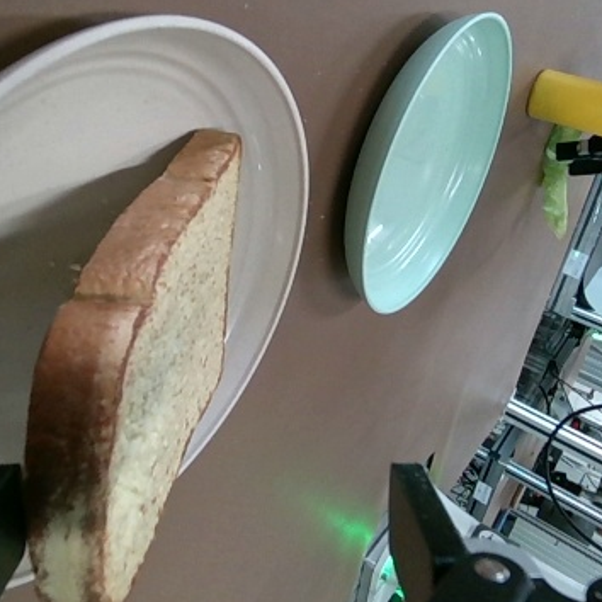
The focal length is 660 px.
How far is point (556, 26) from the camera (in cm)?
61.9
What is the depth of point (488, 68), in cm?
44.2
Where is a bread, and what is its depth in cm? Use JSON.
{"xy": [130, 364], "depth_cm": 14.8}
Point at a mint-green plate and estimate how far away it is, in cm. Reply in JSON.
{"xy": [432, 140], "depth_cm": 44.3}
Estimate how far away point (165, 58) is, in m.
0.211
